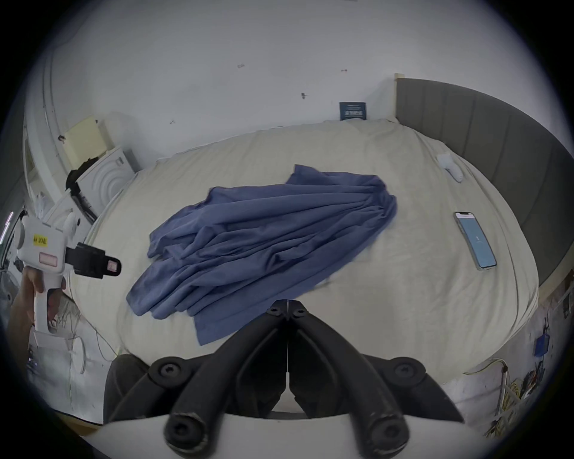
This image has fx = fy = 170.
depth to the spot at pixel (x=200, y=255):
265 millimetres
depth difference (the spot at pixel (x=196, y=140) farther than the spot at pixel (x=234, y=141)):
239 millimetres
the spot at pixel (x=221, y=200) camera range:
376 millimetres
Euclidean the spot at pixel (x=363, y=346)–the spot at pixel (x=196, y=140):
1439 millimetres
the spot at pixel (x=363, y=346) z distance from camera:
164 millimetres
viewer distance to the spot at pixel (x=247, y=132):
1023 millimetres
